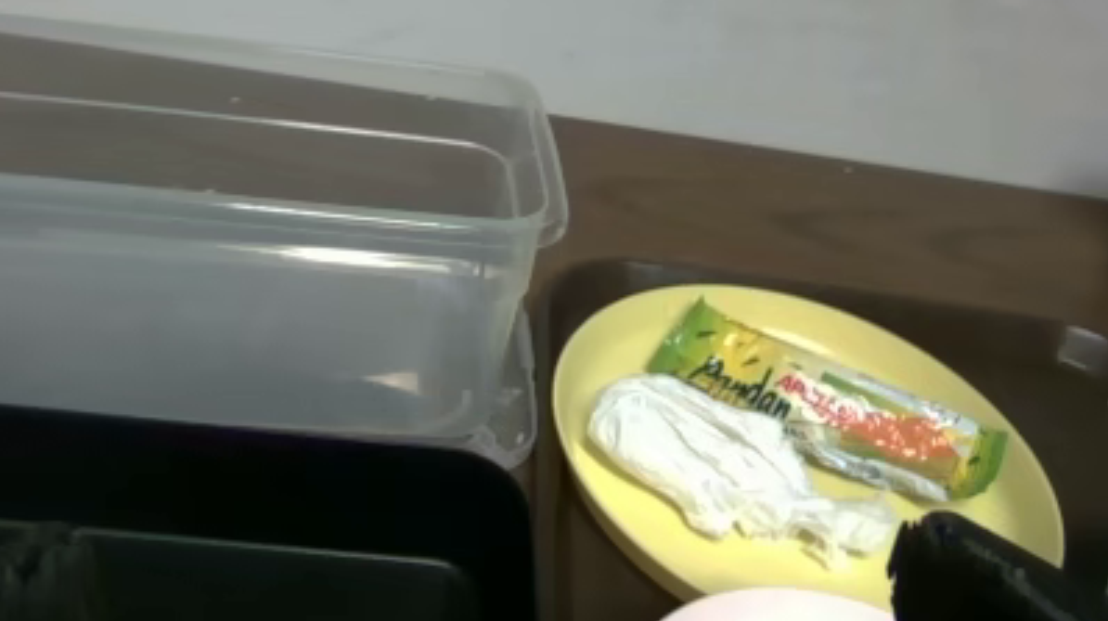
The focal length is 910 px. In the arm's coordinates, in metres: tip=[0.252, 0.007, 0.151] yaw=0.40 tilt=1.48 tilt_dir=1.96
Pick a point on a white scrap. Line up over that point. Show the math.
White scrap: at (725, 460)
Where the gripper would land: below the picture
Error right in the picture ≈ 0.102 m
Error up in the picture ≈ 0.162 m
Picture right, in the arm's axes = (cos(yaw), sin(yaw)) = (cos(0.40), sin(0.40)) = (0.921, 0.389)
Picture up, in the arm's axes = (-sin(yaw), cos(yaw)) = (-0.389, 0.921)
Move = error right * picture right + error up * picture up = 0.102 * (0.921, 0.389) + 0.162 * (-0.389, 0.921) = (0.031, 0.189) m
Target = tip + move = (0.252, 0.007) + (0.031, 0.189) = (0.283, 0.196) m
Distance to move = sqrt(0.031^2 + 0.189^2) = 0.192 m
Already lined up (within 0.02 m)? 0.192 >= 0.02, so no
